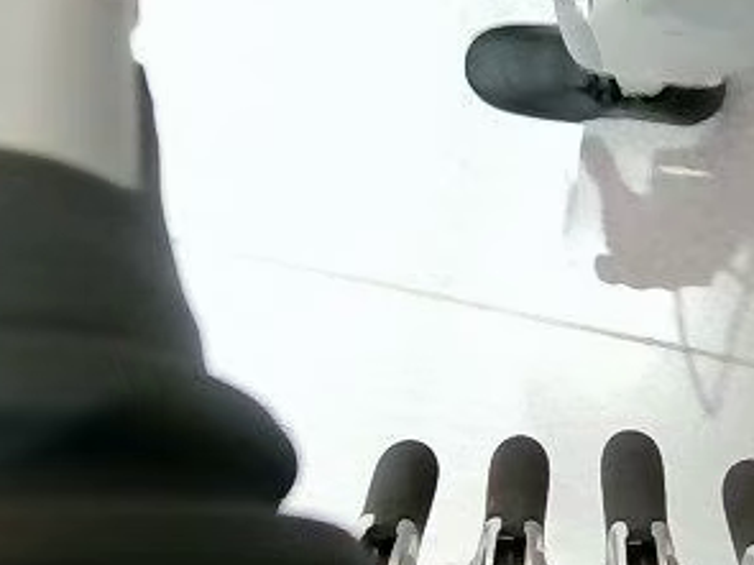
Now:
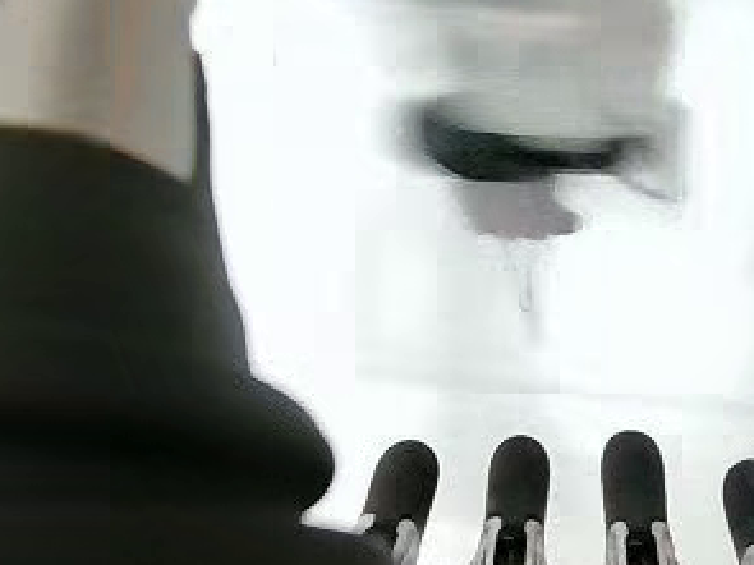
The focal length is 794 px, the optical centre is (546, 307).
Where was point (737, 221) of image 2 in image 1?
[431, 84]
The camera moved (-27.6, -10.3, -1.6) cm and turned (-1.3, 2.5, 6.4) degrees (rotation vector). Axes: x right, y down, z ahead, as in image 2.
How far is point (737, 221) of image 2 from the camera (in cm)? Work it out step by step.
In image 1: (431, 84)
Lens distortion: small
Corrected for the turn = (431, 84) rotated by (1.3, -2.5, -6.4) degrees = (369, 79)
Disparity in x = 369 - 737 = -368 px
Pixels from centre = 369 - 546 = -177 px
Depth = (focal length × move right - pixels from centre × move ahead) / disparity = (794 × (-27.6) - (-177) × (-1.6)) / (-368) = (-21914.4 - 283.2) / (-368) = -22197.6 / (-368) = 60.3 cm
